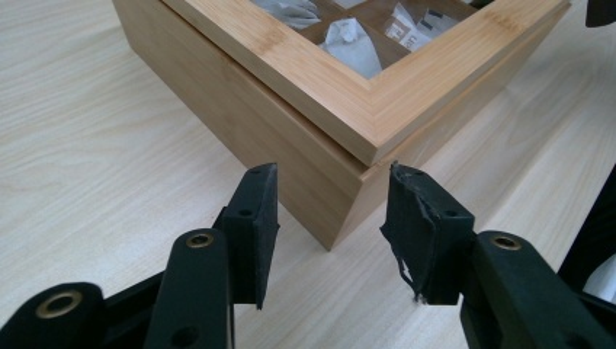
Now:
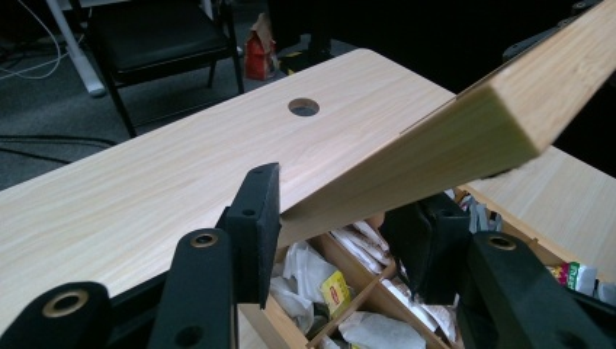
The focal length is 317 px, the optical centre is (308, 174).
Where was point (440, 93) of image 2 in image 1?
out of view
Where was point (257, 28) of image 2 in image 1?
out of view
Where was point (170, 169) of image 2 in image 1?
out of view
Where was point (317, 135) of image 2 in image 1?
out of view
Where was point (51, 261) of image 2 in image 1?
out of view
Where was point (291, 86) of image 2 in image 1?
out of view
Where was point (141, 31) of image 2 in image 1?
out of view
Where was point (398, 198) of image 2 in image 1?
on the gripper
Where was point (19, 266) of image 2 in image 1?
out of view
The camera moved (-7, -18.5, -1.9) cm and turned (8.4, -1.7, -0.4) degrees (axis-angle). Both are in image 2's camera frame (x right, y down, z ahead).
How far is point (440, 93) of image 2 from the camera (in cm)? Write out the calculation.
Match in image 1: out of view, so can't triangulate
Estimated depth ≈ 56.1 cm
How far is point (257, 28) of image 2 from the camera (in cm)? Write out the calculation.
Match in image 1: out of view, so can't triangulate
Estimated depth ≈ 147.1 cm
